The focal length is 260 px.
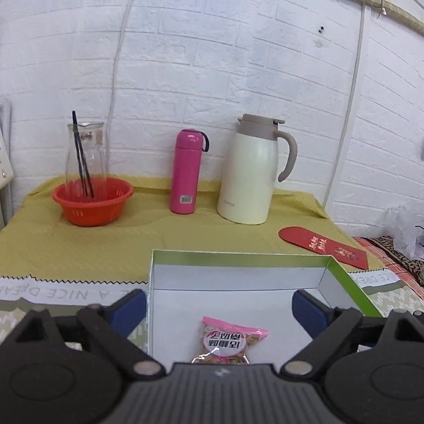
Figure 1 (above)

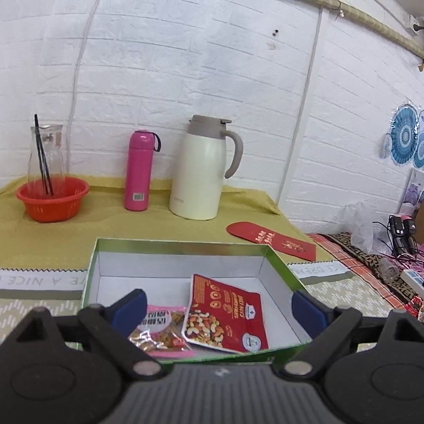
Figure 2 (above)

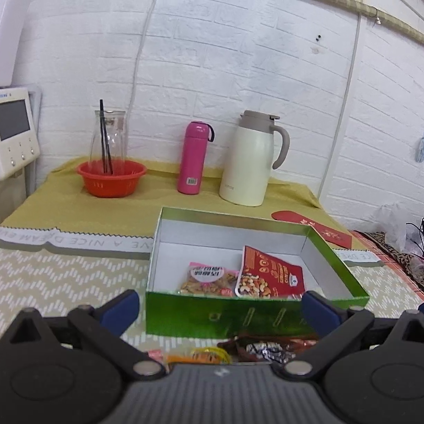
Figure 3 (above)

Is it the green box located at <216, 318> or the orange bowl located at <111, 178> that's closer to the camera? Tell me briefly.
Should be the green box.
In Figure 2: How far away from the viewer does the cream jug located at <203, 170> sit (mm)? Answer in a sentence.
That's 613 mm.
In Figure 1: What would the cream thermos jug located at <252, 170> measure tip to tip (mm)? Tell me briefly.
Somewhere around 265 mm.
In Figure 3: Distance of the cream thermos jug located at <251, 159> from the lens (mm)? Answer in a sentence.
The cream thermos jug located at <251, 159> sits about 667 mm away.
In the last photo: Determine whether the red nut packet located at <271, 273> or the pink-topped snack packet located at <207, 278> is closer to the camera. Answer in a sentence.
It looks like the pink-topped snack packet is nearer.
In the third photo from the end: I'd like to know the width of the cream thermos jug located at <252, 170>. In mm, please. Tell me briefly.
roughly 149 mm
